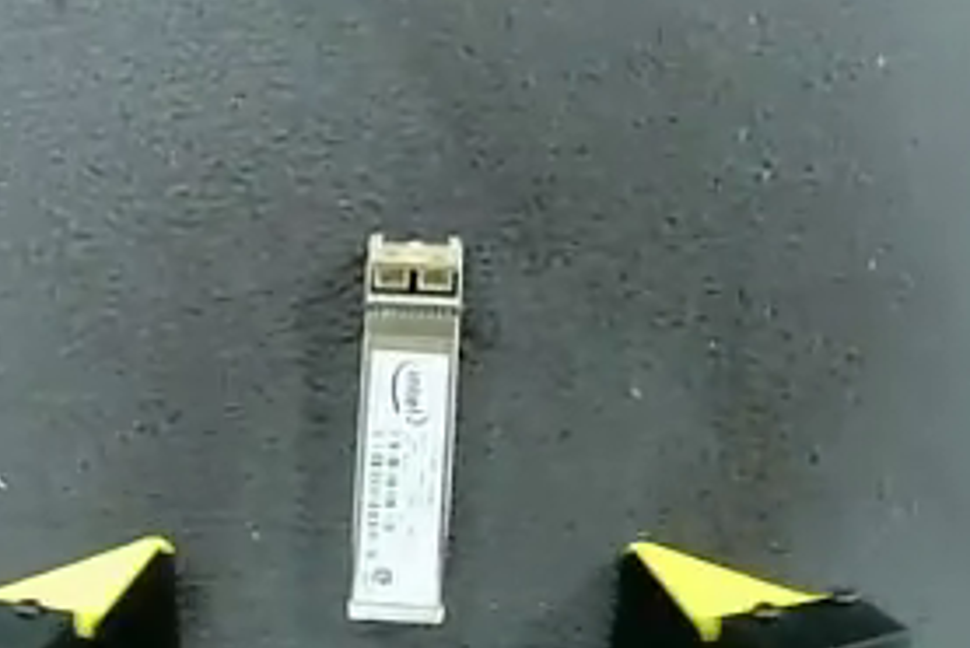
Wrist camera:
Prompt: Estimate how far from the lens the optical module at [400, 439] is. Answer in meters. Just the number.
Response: 0.102

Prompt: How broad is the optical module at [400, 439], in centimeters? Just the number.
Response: 1.3

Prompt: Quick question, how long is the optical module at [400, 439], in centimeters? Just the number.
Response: 5.5

